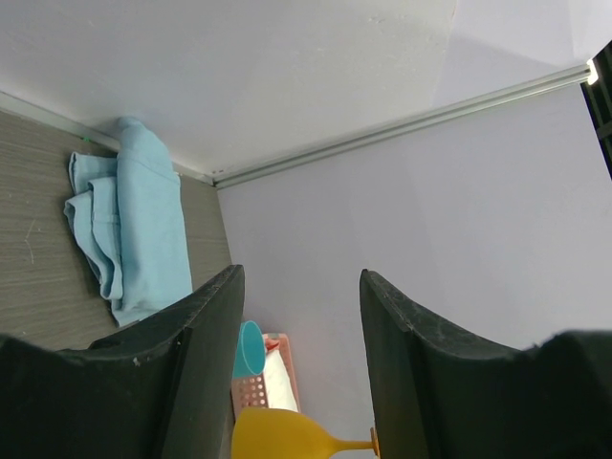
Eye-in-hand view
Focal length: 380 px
(1) What's the depth to the spot at <453, 43>? Give it in meters.
Solution: approximately 0.63m
(2) What's the depth to the spot at <121, 15>? Give it in meters.
Solution: approximately 0.40m
(3) What's the depth to the spot at <236, 365>? Give it in meters.
Solution: approximately 0.53m
(4) What's the depth to the spot at <385, 371>? Give it in meters.
Solution: approximately 0.10m
